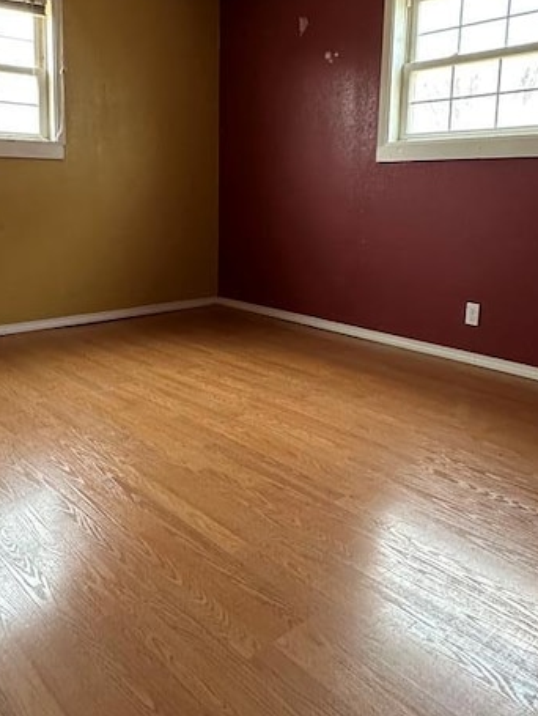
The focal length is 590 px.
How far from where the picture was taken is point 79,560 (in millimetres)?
1648

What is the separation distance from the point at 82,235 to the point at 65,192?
33 centimetres

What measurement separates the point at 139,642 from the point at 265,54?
13.5 feet

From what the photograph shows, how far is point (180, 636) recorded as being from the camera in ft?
4.67

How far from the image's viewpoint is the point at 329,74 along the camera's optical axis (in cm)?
391

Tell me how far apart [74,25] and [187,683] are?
3933 millimetres

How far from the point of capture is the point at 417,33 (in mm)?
3504

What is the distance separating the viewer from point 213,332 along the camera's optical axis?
164 inches

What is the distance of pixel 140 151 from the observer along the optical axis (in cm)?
427

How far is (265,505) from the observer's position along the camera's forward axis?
1.98 metres

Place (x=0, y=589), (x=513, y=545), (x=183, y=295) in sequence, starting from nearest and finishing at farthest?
(x=0, y=589), (x=513, y=545), (x=183, y=295)

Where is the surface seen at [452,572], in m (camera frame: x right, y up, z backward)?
(0.47, -0.55, -1.72)

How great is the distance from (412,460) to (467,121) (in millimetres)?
2141

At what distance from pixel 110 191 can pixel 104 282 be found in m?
0.68

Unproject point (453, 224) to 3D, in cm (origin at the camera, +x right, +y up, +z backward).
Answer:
(107, 81, -351)

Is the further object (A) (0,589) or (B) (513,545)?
(B) (513,545)

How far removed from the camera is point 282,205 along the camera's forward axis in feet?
14.5

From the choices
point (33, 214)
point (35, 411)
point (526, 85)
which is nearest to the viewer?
point (35, 411)

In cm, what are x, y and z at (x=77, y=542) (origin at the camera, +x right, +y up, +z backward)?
(-55, -51, -173)

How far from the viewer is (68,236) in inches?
159

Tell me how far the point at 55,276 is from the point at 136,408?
1778mm

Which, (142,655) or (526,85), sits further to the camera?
(526,85)

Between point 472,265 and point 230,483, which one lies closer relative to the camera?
point 230,483
